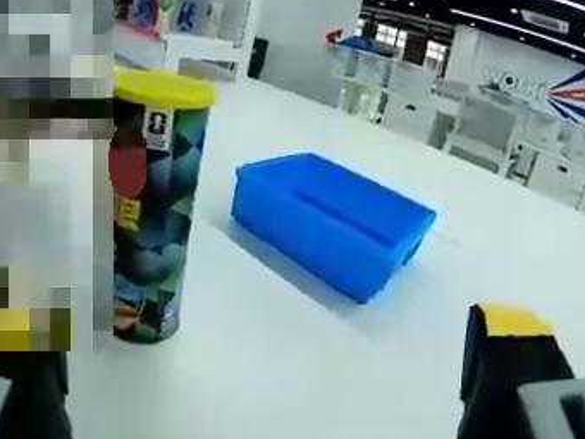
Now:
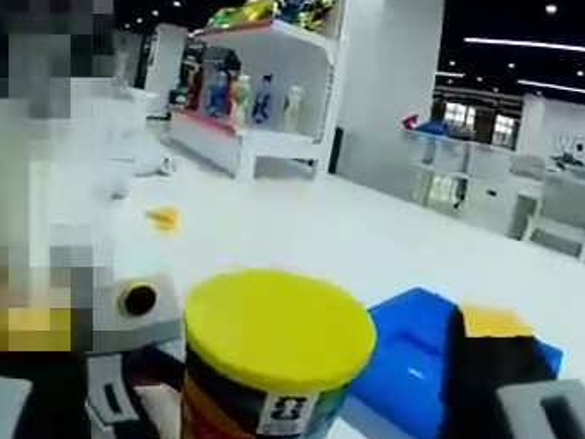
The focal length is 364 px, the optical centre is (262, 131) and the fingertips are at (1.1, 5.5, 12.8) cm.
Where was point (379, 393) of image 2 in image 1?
[271, 227]
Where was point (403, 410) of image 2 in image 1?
[290, 241]
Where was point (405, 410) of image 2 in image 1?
[292, 241]
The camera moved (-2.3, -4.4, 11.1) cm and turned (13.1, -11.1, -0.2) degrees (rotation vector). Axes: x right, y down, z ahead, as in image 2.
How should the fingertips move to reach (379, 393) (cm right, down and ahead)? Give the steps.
In image 1: (271, 227)
Lens distortion: too large to triangulate
Depth ≈ 27.2 cm
Right of the camera ≈ 11.3 cm
Down from the camera ≈ 25.4 cm
From the fingertips = (right, down, depth) − fingertips = (11.3, 25.4, 27.2) − (1.1, 5.5, 12.8) = (10.2, 19.9, 14.4) cm
Between the fingers? no
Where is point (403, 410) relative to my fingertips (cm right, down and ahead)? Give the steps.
In image 1: (290, 241)
Lens distortion: too large to triangulate
Depth ≈ 24.7 cm
Right of the camera ≈ 13.2 cm
Down from the camera ≈ 26.2 cm
From the fingertips = (right, down, depth) − fingertips = (13.2, 26.2, 24.7) − (1.1, 5.5, 12.8) = (12.1, 20.7, 11.9) cm
Between the fingers? no
